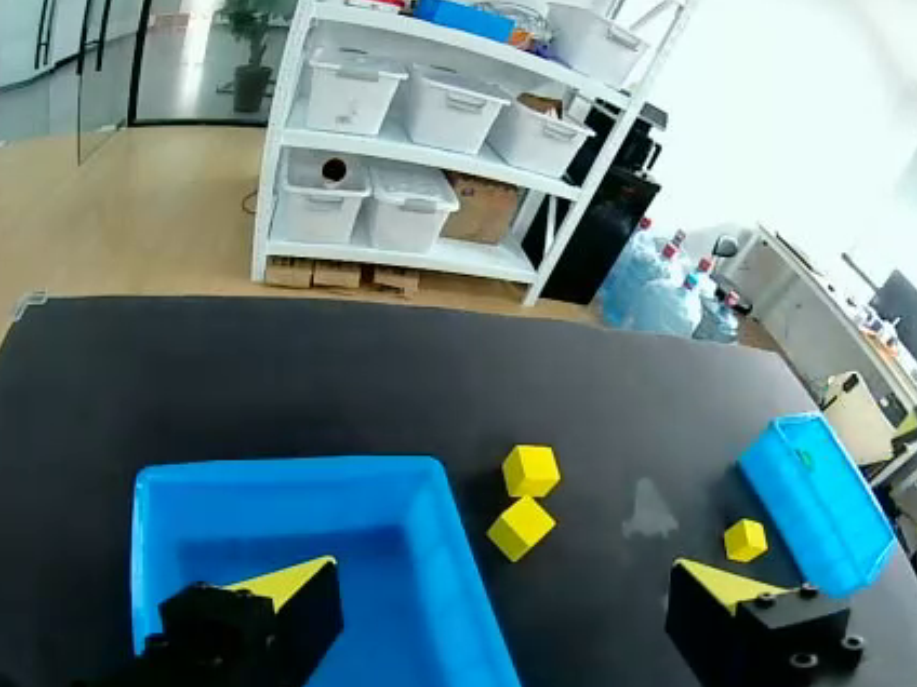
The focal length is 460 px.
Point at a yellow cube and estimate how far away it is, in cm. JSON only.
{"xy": [522, 521], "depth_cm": 30.0}
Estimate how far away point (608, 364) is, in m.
0.522
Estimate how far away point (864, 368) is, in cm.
233.9
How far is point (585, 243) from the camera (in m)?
1.785
